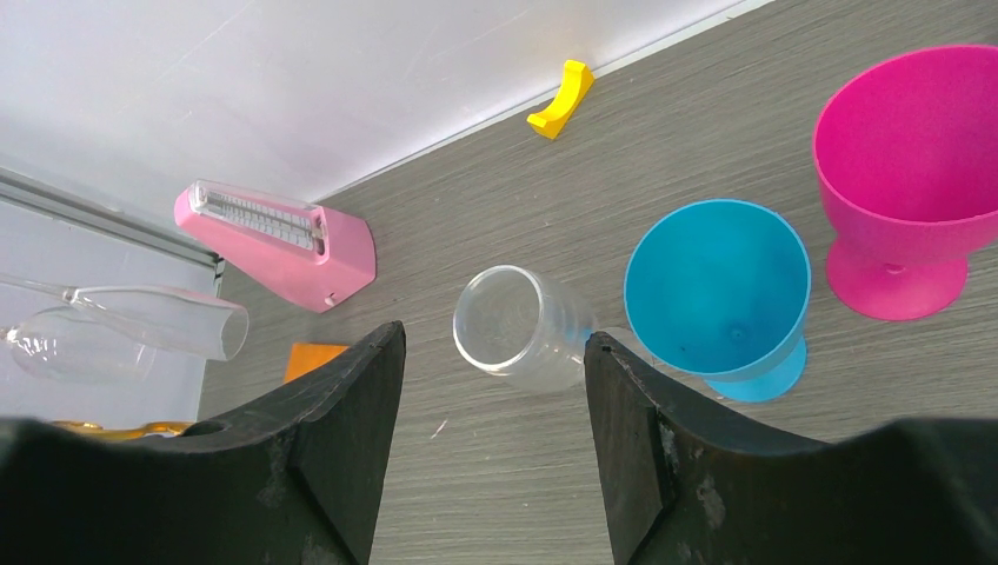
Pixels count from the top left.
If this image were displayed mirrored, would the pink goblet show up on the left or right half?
Left.
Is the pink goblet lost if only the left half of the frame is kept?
Yes.
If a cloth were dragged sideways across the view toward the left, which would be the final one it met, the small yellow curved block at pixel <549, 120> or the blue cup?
The small yellow curved block.
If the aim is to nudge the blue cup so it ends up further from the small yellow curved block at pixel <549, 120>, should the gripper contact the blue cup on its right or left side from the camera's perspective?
Left.
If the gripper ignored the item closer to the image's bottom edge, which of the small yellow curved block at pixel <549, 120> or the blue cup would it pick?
The small yellow curved block.
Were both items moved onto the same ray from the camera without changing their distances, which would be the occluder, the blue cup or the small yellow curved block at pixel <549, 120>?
The blue cup.
